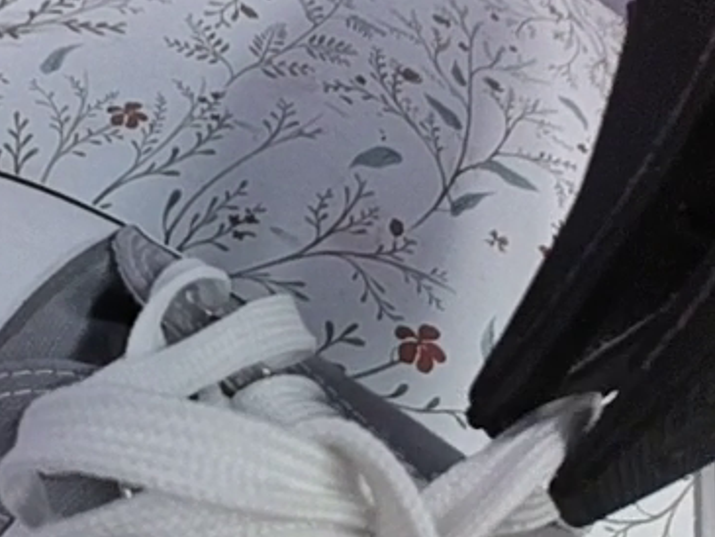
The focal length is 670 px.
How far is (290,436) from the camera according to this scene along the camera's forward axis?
0.217ft

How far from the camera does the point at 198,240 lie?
0.626ft

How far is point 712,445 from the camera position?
0.087 metres

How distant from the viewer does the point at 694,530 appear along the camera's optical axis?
203 mm

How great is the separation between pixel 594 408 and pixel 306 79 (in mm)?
213

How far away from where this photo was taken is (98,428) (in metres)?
0.064

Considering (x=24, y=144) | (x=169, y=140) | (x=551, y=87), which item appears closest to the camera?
(x=24, y=144)

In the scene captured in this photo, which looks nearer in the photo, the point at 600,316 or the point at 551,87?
the point at 600,316

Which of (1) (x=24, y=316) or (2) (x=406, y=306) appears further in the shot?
(2) (x=406, y=306)

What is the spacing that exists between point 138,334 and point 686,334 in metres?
0.079

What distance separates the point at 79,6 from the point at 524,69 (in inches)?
9.55

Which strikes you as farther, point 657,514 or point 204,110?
point 204,110

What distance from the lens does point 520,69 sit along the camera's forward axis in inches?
14.35

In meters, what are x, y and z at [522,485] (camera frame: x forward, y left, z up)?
(0.076, -0.020, -0.025)

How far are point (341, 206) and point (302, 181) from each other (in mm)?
16

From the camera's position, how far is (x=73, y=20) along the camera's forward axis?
23.4 cm

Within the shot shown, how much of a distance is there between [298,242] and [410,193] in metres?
0.058

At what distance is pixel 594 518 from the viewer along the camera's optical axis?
82 mm

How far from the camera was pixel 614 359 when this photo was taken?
0.301 ft

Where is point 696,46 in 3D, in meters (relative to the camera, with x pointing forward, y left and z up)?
(0.083, -0.048, 0.031)

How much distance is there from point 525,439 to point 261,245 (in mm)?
133

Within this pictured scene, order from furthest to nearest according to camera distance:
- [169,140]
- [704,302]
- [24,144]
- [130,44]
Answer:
[130,44] > [169,140] > [24,144] > [704,302]

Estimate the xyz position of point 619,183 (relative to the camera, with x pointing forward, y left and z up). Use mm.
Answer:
(83, -35, 11)
